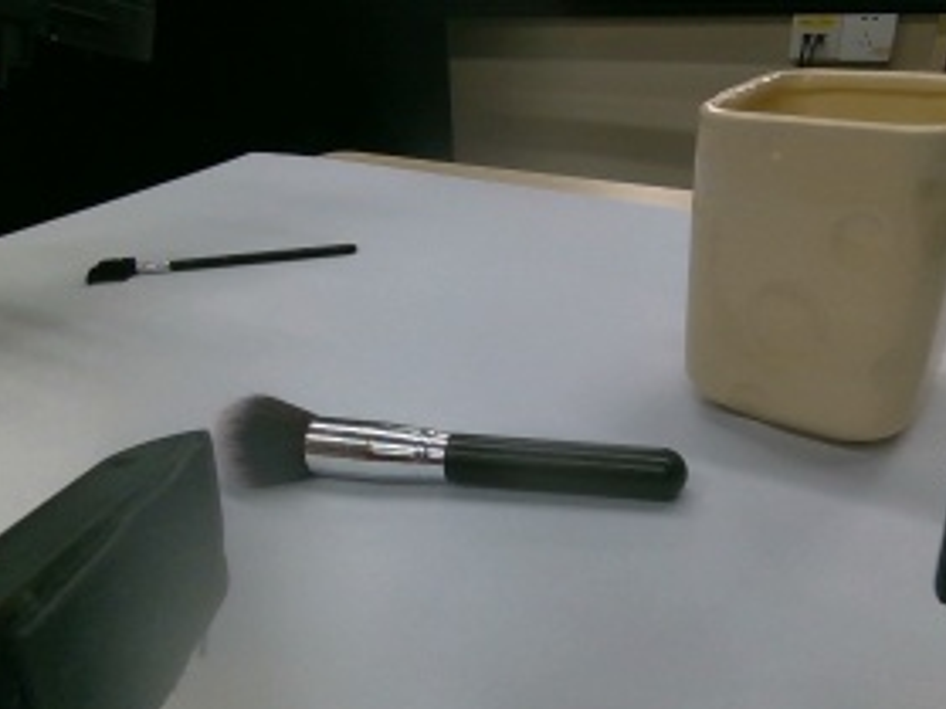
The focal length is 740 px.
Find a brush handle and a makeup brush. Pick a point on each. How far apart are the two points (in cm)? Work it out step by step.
Brush handle: at (574, 466), depth ≈ 24.1 cm
Makeup brush: at (293, 446), depth ≈ 25.5 cm
Difference across the image ≈ 9.6 cm
Depth difference = 25.5 - 24.1 = 1.4 cm
Distance = √(difference across the image² + depth difference²) = √(9.6² + 1.4²) = 9.7 cm
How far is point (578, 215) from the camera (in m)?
0.481
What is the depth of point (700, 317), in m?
0.263
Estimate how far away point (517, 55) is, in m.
1.641
